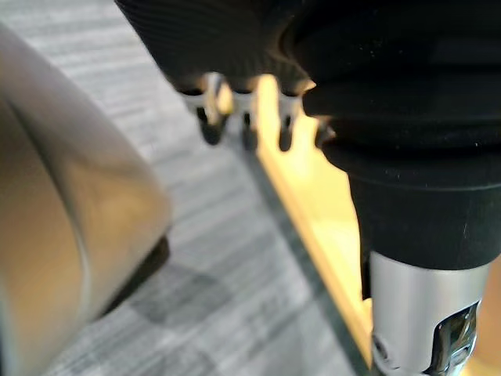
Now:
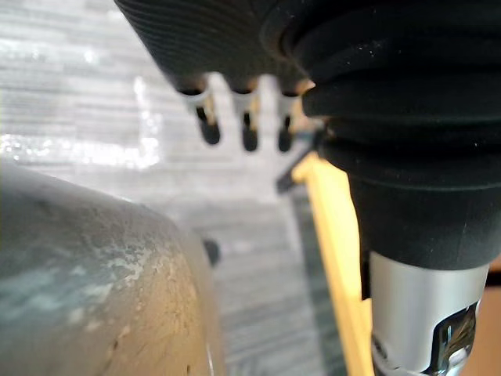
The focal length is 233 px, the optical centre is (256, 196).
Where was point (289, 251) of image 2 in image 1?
[244, 193]
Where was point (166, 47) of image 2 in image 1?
on the gripper
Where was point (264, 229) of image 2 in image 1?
[209, 179]
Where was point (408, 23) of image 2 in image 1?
on the gripper
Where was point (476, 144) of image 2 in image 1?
on the gripper
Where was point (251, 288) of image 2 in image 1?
[215, 244]
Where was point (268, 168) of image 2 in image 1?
hidden
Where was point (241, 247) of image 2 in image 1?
[189, 206]
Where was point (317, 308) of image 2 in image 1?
[287, 238]
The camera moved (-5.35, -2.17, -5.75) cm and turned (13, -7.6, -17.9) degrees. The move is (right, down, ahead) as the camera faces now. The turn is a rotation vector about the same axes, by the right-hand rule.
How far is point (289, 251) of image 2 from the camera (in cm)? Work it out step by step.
In image 1: (244, 193)
Lens distortion: small
With the camera's turn undone = (244, 193) rotated by (-13, 7.6, 17.9) degrees = (268, 247)
Parallax in x = 268 − 289 = -21 px
Pixels from centre = 268 − 256 = 12 px
Depth = (focal length × move right − pixels from centre × move ahead) / parallax = (233 × (-5.35) − 12 × (-5.75)) / (-21) = (-1246.55 − (-69)) / (-21) = -1177.55 / (-21) = 56.1 cm
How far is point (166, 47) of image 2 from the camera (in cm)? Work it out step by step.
In image 1: it moves with the camera, so can't triangulate
Depth by eye ≈ 8.0 cm
